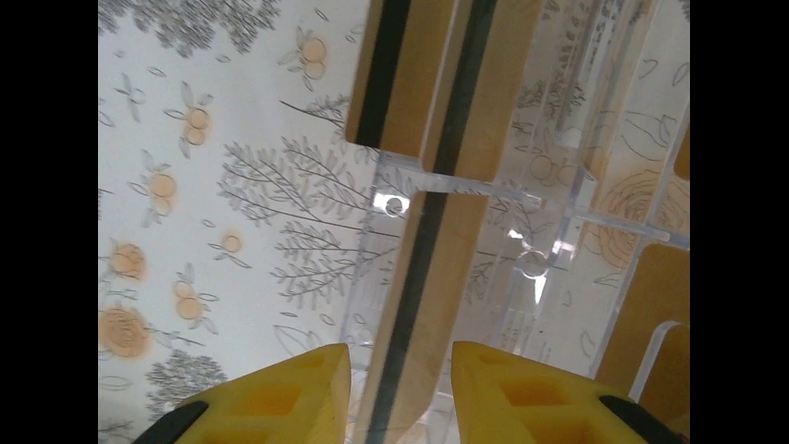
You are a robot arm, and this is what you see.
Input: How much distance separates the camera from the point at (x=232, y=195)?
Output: 0.165 metres
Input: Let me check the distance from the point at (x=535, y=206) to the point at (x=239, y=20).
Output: 0.147 metres
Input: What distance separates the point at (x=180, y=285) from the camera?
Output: 0.177 metres
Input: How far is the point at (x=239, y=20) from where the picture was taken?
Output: 0.152 metres
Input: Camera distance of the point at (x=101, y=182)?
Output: 0.174 metres
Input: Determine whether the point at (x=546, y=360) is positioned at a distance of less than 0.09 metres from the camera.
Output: No
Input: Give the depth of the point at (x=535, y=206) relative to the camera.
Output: 0.147 metres
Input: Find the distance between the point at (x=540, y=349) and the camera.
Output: 0.156 metres
